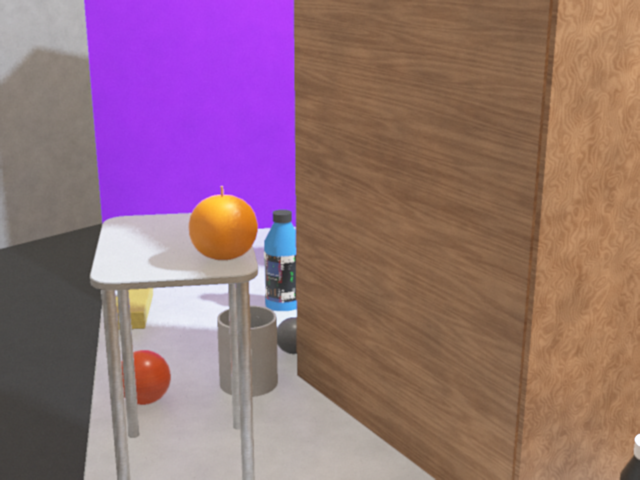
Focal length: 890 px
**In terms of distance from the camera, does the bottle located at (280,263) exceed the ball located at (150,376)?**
yes

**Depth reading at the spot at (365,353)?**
1.02 metres

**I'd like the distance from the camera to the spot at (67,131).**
4.42 metres

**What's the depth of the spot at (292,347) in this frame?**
1.21 metres

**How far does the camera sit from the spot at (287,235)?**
1.34 metres

